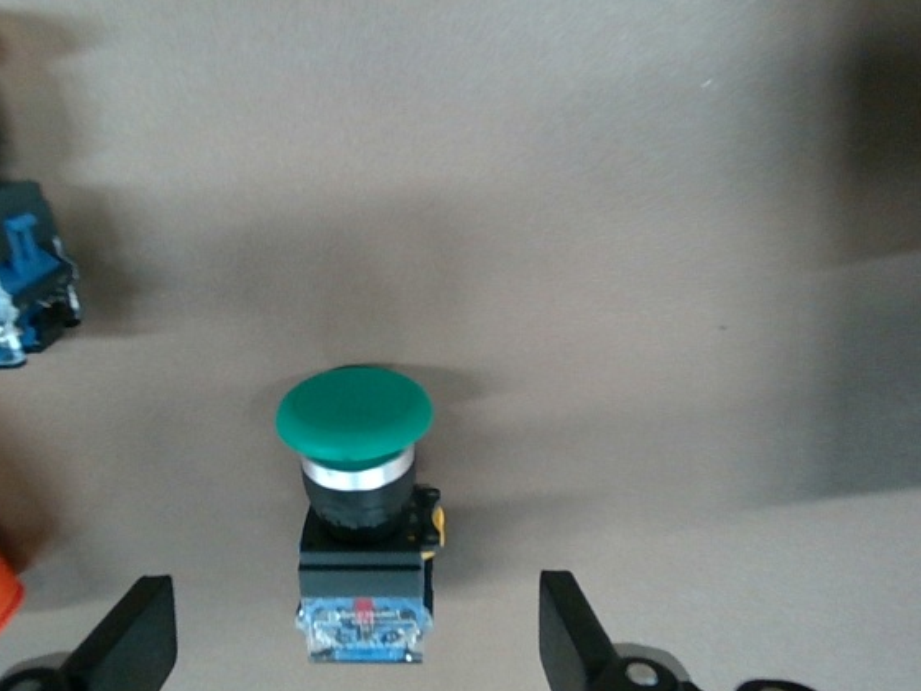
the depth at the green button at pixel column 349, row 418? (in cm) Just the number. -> 15.4
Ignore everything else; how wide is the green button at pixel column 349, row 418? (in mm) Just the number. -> 38
